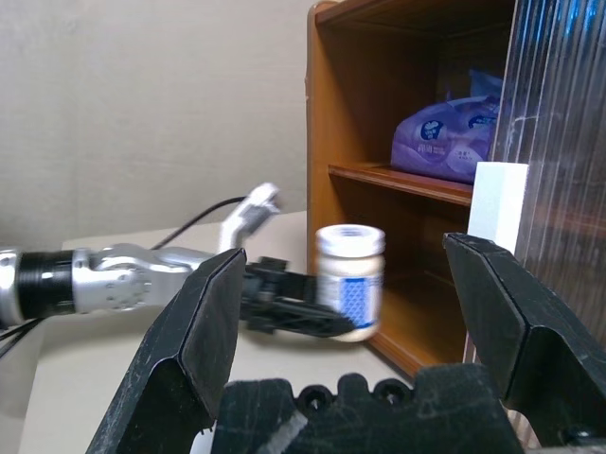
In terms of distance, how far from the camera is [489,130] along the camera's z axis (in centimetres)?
27.6

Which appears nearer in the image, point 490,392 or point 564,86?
point 490,392

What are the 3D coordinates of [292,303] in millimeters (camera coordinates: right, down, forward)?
(-7, 65, 315)

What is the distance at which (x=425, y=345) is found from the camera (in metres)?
0.311

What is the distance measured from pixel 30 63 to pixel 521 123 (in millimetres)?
848

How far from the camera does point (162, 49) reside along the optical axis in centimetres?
78.1

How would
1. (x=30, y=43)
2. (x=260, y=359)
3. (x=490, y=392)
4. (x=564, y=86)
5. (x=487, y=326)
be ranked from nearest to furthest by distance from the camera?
(x=490, y=392), (x=487, y=326), (x=564, y=86), (x=260, y=359), (x=30, y=43)

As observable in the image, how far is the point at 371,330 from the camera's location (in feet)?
1.060

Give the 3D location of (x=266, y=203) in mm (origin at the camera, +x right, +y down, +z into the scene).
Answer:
(-34, -22, 370)

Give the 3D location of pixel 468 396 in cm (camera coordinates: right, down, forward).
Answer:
(2.6, 2.7, 5.8)

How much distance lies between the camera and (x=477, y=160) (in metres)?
0.283

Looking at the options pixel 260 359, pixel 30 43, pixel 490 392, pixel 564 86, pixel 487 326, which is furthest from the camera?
pixel 30 43

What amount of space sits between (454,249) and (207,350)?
0.231ft

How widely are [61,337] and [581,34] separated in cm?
40.2

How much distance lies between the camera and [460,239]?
10.2 centimetres

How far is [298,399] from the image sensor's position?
0.201 feet

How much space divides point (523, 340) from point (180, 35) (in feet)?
2.914

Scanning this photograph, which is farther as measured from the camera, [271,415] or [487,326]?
[487,326]

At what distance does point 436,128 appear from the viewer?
312mm

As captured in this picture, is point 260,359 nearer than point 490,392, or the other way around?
point 490,392

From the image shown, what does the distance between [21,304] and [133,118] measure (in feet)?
2.018

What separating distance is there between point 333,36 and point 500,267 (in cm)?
34.3

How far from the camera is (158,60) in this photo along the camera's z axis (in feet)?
2.570
